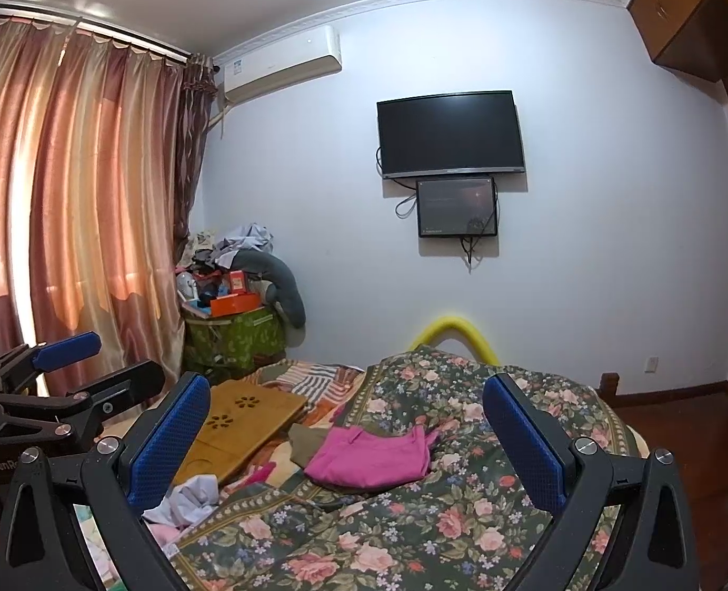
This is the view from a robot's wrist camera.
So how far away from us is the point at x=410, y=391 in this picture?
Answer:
85.5 cm
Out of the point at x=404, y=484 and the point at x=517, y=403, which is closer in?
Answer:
the point at x=517, y=403
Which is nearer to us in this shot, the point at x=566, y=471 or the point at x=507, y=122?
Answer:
the point at x=566, y=471
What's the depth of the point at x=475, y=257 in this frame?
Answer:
157.9 cm
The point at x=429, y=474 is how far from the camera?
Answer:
50.9 cm
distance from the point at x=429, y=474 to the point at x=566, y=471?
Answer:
51.8 cm
